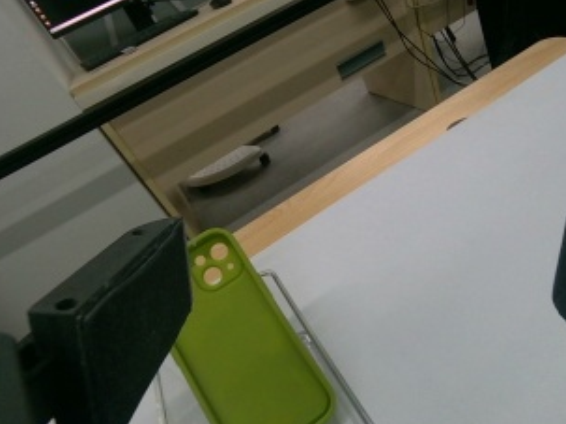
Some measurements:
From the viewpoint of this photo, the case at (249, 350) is 0.28 meters away.
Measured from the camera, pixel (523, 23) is 1.24 meters away.
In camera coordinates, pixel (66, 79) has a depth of 1.27 meters.
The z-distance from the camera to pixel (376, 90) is 2.05 meters.
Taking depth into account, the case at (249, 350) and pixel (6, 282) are 1.39 meters apart.
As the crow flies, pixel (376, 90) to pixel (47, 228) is 1.56 meters.
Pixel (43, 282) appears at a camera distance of 1.42 meters.
